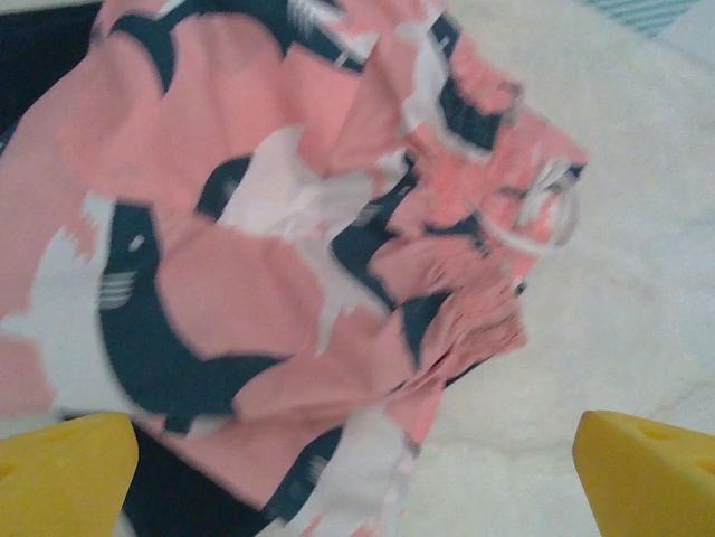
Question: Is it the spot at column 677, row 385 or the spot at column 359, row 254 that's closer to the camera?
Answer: The spot at column 359, row 254

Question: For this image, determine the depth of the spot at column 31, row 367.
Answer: 14.9 centimetres

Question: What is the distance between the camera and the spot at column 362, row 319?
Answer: 19.0 centimetres

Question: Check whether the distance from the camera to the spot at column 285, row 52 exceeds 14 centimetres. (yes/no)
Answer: Yes

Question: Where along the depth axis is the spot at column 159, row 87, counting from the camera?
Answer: 17.4 centimetres

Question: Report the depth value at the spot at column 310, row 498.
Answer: 18.5 centimetres

